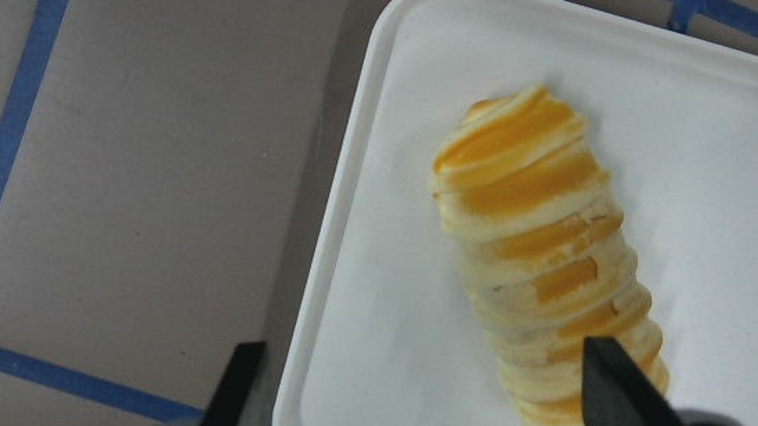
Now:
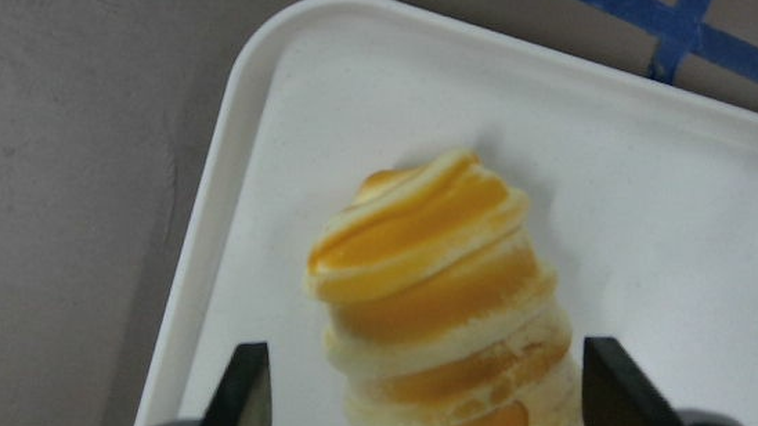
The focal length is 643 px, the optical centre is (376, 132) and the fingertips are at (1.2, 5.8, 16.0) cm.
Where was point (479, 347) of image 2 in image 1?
[562, 216]
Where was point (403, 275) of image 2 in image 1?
[508, 166]
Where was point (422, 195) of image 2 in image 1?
[517, 112]
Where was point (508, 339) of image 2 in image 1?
[581, 212]
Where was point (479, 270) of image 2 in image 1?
[559, 163]
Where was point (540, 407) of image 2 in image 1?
[605, 262]
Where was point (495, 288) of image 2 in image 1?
[571, 176]
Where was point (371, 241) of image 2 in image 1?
[483, 144]
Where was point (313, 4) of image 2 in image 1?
out of view
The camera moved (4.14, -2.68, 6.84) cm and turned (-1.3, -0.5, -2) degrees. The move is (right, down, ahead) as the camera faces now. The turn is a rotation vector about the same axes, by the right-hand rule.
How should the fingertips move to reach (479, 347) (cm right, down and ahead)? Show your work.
Match in image 1: (562, 216)
Lens distortion: small
With the camera's turn undone = (562, 216) rotated by (1.3, 0.5, 2) degrees = (565, 208)
Parallax in y = 208 − 347 = -139 px
Pixels from centre = 208 − 132 = 76 px
Depth = (focal length × move down − pixels from centre × move ahead) / parallax = (643 × (-2.68) − 76 × 6.84) / (-139) = (-1723.24 − 519.84) / (-139) = -2243.08 / (-139) = 16.1 cm
Right of the camera = (x − centre x) × depth / focal length = (479 − 376) × 16.1 / 643 = 2.6 cm
Down from the camera = (y − centre y) × depth / focal length = (347 − 132) × 16.1 / 643 = 5.4 cm
Offset = (right, down, depth) − fingertips = (2.6, 5.4, 16.1) − (1.2, 5.8, 16.0) = (1.4, -0.4, 0.1) cm
Between the fingers? yes
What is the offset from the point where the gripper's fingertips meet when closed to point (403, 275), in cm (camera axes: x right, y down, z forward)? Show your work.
Match in image 1: (508, 166)
Lens distortion: small
With the camera's turn undone = (508, 166) rotated by (1.3, 0.5, 2) degrees = (513, 156)
Parallax in y = 156 − 275 = -119 px
Pixels from centre = 156 − 132 = 24 px
Depth = (focal length × move down − pixels from centre × move ahead) / parallax = (643 × (-2.68) − 24 × 6.84) / (-119) = (-1723.24 − 164.16) / (-119) = -1887.4 / (-119) = 15.9 cm
Right of the camera = (x − centre x) × depth / focal length = (403 − 376) × 15.9 / 643 = 0.7 cm
Down from the camera = (y − centre y) × depth / focal length = (275 − 132) × 15.9 / 643 = 3.5 cm
Offset = (right, down, depth) − fingertips = (0.7, 3.5, 15.9) − (1.2, 5.8, 16.0) = (-0.5, -2.3, -0.1) cm
Between the fingers? no
